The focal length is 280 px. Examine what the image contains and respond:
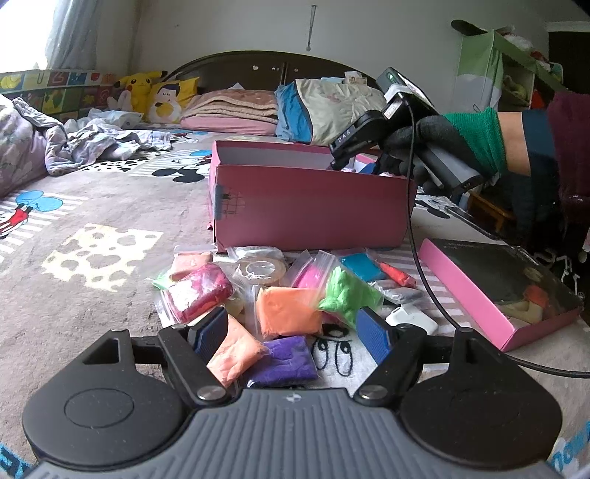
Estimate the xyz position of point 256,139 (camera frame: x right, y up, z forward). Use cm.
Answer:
(-15.9, 46.2, 114.0)

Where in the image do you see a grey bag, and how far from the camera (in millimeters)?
(402, 293), 247 millimeters

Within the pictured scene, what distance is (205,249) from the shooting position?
300 millimetres

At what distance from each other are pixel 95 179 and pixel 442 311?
0.696 meters

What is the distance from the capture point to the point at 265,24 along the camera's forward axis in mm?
1451

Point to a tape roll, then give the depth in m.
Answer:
(260, 269), 0.251 m

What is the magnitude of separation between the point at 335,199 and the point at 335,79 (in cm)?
150.1

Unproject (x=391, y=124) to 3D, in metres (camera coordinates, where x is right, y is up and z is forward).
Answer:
(0.118, 0.145, 0.292)

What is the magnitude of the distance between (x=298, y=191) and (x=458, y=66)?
220.0 cm

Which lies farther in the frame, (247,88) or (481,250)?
(247,88)

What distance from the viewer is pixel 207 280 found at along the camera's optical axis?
0.713ft

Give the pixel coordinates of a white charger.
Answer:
(411, 319)

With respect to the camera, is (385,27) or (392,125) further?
(385,27)

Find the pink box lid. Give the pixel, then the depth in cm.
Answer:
(490, 295), 25.0 cm

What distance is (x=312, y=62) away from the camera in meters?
1.553

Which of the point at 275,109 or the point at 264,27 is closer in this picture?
the point at 275,109

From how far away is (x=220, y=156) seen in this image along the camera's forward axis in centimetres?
44.6

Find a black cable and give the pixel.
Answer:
[424, 280]

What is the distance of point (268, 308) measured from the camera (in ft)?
0.699

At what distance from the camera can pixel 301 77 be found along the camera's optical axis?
157.1 centimetres

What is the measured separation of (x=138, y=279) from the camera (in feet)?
0.820

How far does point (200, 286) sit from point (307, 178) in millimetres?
168
